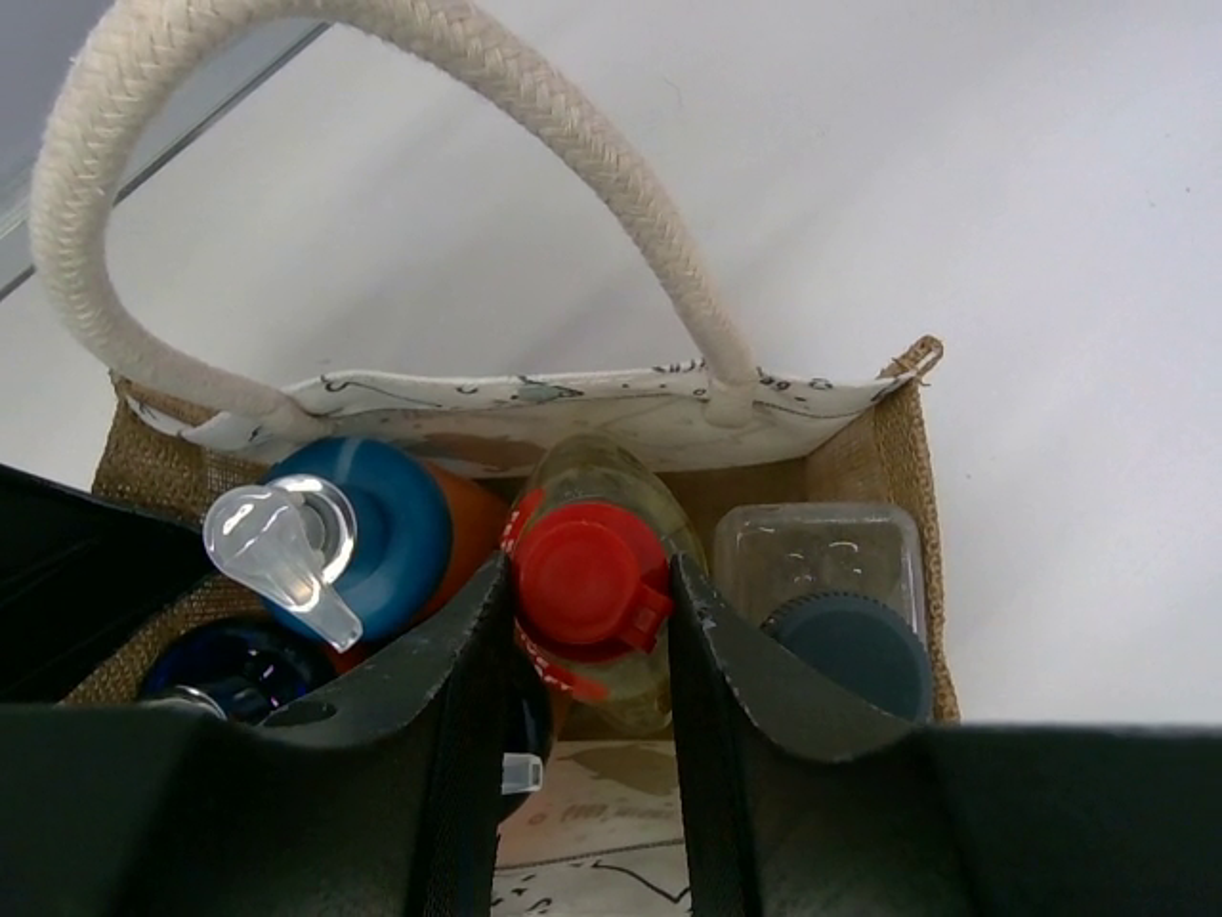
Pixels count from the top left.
### Teleop here, how wide is the red cap near column 596, row 602 so I can set the jaws?
(A) 27 mm (B) 116 mm (C) 56 mm
A

